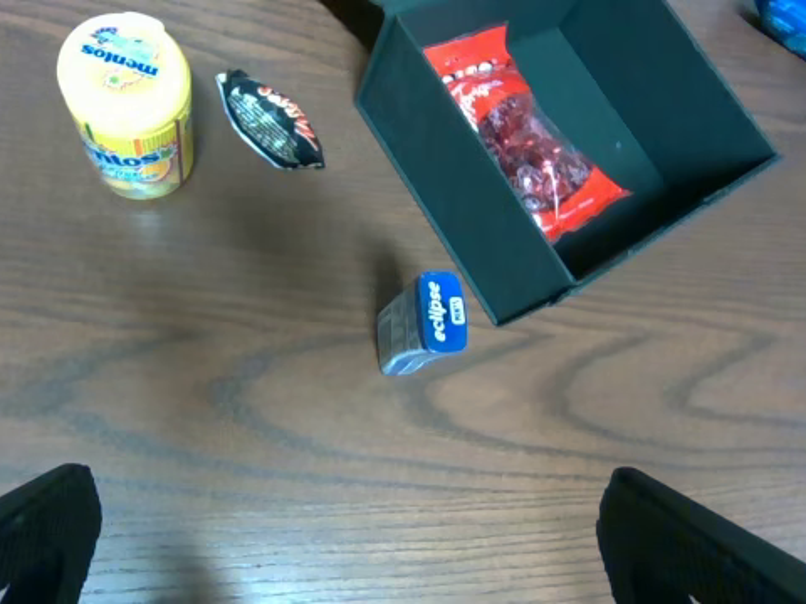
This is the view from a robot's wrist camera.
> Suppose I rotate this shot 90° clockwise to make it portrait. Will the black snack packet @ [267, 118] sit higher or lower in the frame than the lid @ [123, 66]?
lower
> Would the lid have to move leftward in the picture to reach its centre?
no
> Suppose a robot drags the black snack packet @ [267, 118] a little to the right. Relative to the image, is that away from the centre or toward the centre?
toward the centre
